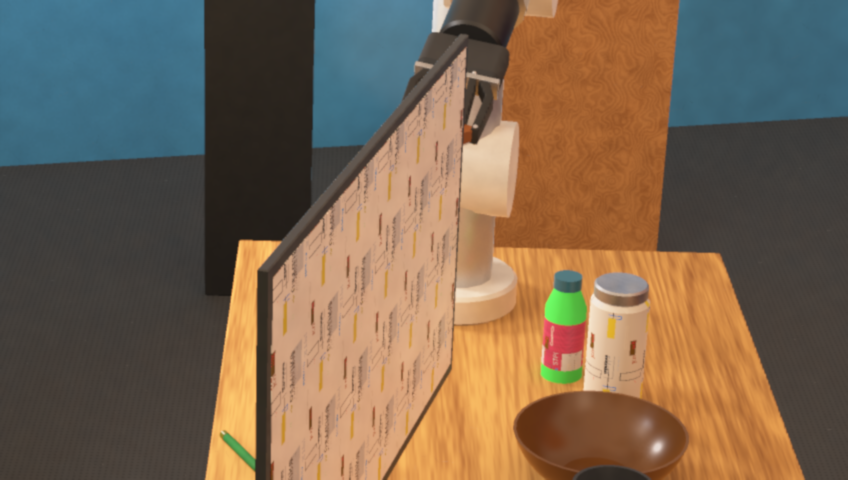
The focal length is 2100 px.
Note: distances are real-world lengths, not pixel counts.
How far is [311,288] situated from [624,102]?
3209 mm

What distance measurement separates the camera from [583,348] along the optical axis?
2236 millimetres

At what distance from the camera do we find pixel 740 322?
2.39 m

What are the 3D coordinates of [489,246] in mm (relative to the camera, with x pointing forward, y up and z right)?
(2368, -7, 74)

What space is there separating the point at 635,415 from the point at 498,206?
1.074 feet

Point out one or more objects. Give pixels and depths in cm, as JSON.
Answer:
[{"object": "pen", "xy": [238, 449], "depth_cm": 206.3}, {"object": "jar", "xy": [617, 334], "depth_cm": 211.7}]

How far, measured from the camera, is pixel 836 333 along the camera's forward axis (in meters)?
4.54

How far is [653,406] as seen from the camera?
2.09 m

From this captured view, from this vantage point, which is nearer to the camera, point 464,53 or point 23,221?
point 464,53

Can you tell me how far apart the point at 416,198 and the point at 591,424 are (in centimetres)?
43.1

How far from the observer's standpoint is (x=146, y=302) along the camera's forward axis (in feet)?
14.91

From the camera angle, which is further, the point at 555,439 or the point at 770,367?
the point at 770,367

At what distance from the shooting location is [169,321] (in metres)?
4.46

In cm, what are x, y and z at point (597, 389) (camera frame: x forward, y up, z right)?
(214.8, -15.3, 17.7)

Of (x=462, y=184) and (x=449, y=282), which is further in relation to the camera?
(x=462, y=184)

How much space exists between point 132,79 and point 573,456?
3322mm

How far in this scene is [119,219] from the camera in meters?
4.95

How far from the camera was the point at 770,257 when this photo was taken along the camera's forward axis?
4.90 m
